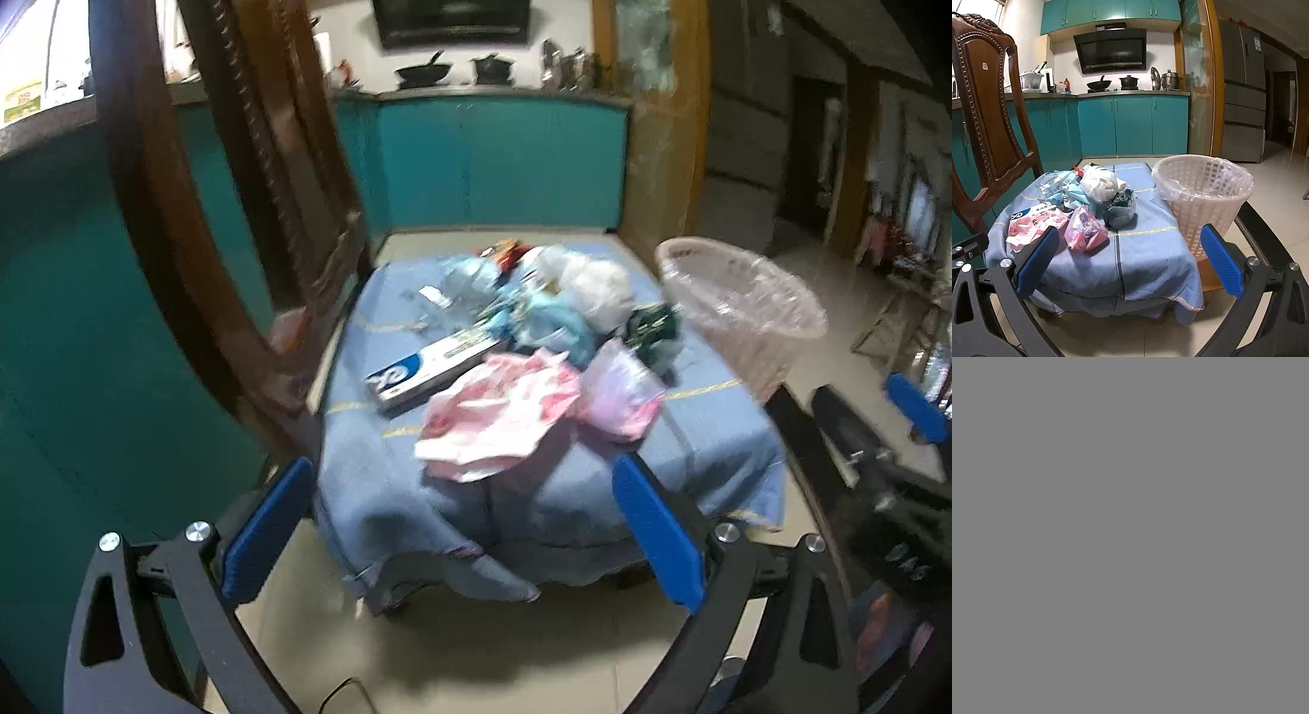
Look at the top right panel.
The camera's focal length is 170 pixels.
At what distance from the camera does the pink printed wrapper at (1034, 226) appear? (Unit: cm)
25.3 centimetres
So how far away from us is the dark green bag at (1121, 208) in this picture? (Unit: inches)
11.7 inches
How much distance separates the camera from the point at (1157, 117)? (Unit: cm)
179.3 centimetres
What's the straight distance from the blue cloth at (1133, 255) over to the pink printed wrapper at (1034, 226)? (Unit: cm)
17.7 centimetres
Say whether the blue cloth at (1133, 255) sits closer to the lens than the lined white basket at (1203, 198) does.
yes
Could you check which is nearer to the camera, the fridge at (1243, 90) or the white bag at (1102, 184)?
the white bag
